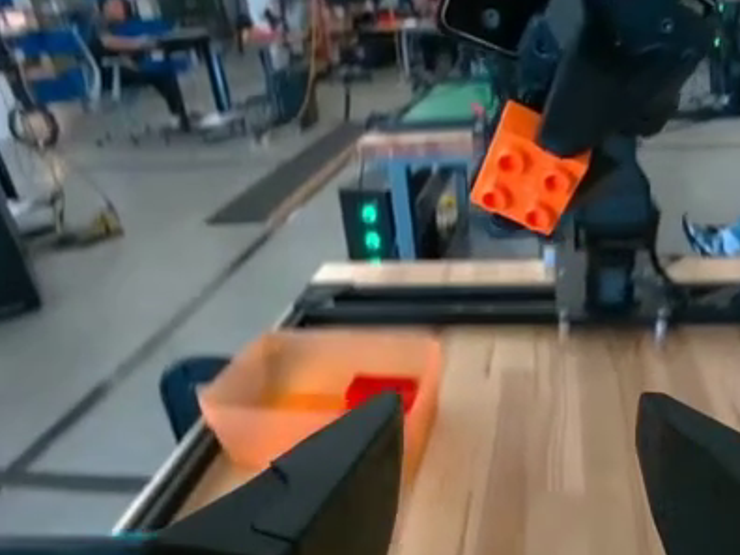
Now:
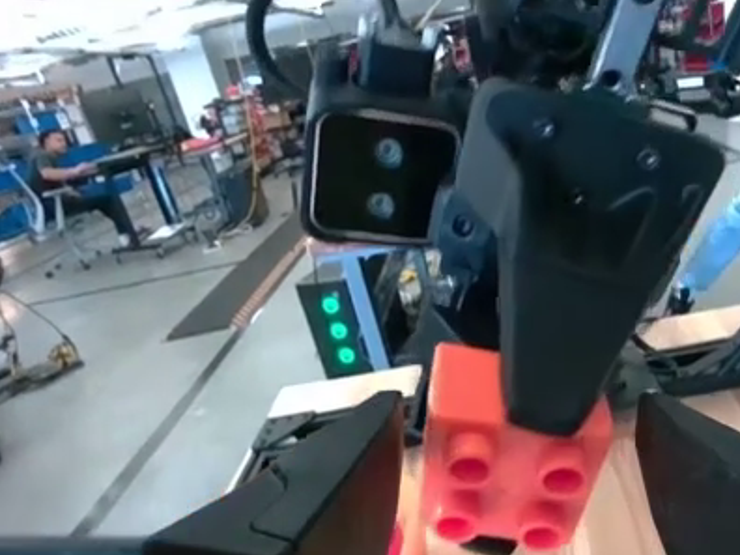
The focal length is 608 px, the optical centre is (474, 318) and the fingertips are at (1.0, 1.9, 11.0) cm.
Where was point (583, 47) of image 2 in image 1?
out of view
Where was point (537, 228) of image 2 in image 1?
[586, 53]
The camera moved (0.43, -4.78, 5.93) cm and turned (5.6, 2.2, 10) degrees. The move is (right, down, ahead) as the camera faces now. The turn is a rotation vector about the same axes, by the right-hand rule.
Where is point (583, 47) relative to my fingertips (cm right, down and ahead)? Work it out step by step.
Same point in image 1: out of view, so can't triangulate
Depth ≈ 17.1 cm
Right of the camera = (x - centre x) · depth / focal length = (583 - 474) · 17.1 / 608 = 3.1 cm
Down from the camera = (y - centre y) · depth / focal length = (47 - 318) · 17.1 / 608 = -7.6 cm
Offset = (right, down, depth) - fingertips = (3.1, -7.6, 17.1) - (1.0, 1.9, 11.0) = (2.1, -9.5, 6.1) cm
Is that point where the fingertips would close? no
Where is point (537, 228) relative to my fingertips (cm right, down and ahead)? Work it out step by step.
Same point in image 1: (586, 53)
Lens distortion: small
Corrected for the turn = (586, 53) rotated by (-5.6, -2.2, -10) degrees = (518, 109)
Disparity in y = 109 - 228 = -119 px
Pixels from centre = 109 - 318 = -209 px
Depth = (focal length · move down - pixels from centre · move ahead) / disparity = (608 · (-4.78) - (-209) · 5.93) / (-119) = (-2906.24 - (-1239.37)) / (-119) = -1666.87 / (-119) = 14.0 cm
Right of the camera = (x - centre x) · depth / focal length = (537 - 474) · 14.0 / 608 = 1.5 cm
Down from the camera = (y - centre y) · depth / focal length = (228 - 318) · 14.0 / 608 = -2.1 cm
Offset = (right, down, depth) - fingertips = (1.5, -2.1, 14.0) - (1.0, 1.9, 11.0) = (0.5, -4.0, 3.0) cm
Is that point where the fingertips would close? no
